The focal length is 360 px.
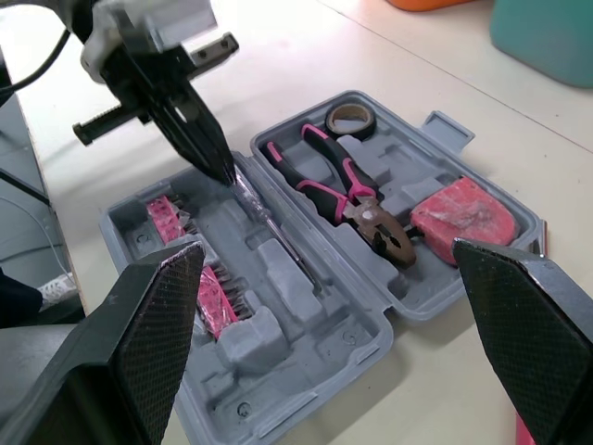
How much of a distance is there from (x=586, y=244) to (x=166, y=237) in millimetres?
281

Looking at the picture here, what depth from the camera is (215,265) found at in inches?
9.61

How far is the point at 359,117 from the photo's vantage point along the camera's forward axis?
324 millimetres

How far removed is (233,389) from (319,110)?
235 millimetres

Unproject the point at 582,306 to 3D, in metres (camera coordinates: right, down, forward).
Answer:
(0.050, 0.014, 0.063)

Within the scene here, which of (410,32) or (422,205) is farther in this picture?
(410,32)

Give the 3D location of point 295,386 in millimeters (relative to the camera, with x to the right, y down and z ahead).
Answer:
(-1, 87, 194)

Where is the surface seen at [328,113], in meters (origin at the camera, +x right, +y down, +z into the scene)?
(0.028, -0.100, 0.323)

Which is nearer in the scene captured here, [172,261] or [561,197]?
[172,261]

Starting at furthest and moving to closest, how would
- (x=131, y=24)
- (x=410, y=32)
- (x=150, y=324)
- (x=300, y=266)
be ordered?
(x=410, y=32) > (x=300, y=266) > (x=131, y=24) > (x=150, y=324)

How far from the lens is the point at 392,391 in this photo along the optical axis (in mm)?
193

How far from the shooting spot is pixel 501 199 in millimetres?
240

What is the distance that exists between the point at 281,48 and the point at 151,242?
0.945 feet

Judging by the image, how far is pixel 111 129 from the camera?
10.30 inches

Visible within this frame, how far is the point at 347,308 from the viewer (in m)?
0.21

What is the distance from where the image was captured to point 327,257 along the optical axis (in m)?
0.23

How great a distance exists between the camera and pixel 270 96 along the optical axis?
0.36 meters

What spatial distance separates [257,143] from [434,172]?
14.4cm

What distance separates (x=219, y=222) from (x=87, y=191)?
134mm

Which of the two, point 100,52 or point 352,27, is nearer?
point 100,52

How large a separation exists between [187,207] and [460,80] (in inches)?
11.55

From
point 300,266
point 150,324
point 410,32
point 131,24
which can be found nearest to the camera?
point 150,324

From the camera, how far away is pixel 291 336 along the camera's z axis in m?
0.21
